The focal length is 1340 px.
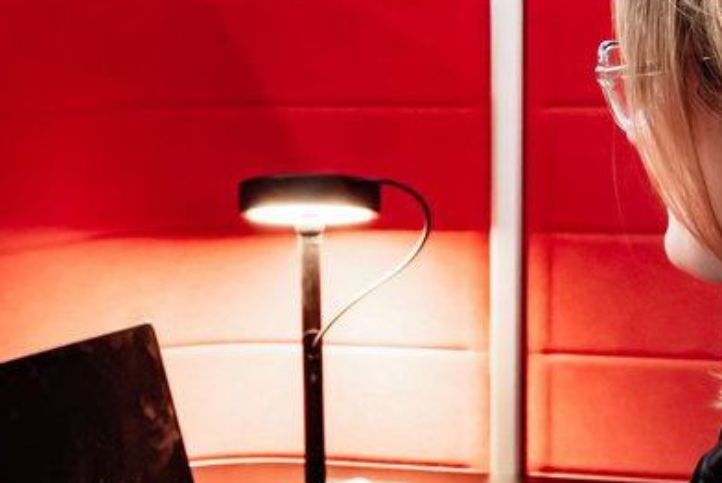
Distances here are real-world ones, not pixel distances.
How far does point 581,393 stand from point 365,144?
1.73ft

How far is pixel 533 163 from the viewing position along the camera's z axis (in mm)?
2093

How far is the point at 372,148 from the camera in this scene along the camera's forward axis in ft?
7.03

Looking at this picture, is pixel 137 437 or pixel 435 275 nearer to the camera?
pixel 137 437

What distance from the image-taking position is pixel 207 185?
7.10ft

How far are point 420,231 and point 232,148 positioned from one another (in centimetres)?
33

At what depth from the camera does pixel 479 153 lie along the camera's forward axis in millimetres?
2104

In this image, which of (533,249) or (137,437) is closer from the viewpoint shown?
(137,437)

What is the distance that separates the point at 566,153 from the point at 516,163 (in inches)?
3.1

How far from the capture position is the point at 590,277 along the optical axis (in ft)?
6.88

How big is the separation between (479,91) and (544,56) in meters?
0.11

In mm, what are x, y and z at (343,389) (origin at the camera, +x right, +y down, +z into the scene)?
(-27, 245, 2214)

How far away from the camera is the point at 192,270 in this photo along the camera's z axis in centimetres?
217

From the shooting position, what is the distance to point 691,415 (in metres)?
2.08

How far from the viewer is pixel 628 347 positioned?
6.87ft

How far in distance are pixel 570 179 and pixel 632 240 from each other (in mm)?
137

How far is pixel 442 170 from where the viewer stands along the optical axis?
212cm

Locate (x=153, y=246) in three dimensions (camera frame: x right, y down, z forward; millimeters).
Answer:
(-322, 8, 2136)

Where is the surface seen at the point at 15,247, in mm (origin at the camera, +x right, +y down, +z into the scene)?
(-480, 10, 1924)

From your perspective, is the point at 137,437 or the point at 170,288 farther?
the point at 170,288

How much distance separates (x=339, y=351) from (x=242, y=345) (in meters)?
0.16
